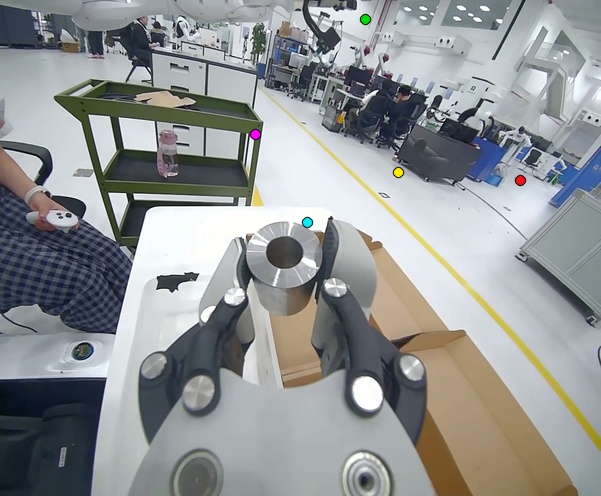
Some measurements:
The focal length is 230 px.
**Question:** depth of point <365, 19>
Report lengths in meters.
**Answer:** The scene depth at point <365, 19> is 5.38 m.

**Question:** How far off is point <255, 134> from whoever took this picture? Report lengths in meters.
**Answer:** Point <255, 134> has a depth from the camera of 0.95 m.

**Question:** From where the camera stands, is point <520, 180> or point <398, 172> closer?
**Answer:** Of point <520, 180> and point <398, 172>, nearest the camera position is point <398, 172>.

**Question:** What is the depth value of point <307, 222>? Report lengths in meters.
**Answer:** The z-distance from the camera to point <307, 222> is 0.74 m.

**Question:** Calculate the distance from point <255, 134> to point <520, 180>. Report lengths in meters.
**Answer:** The Euclidean distance from point <255, 134> to point <520, 180> measures 6.94 m.

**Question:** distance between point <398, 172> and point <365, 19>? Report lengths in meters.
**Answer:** The actual distance between point <398, 172> and point <365, 19> is close to 5.04 m.

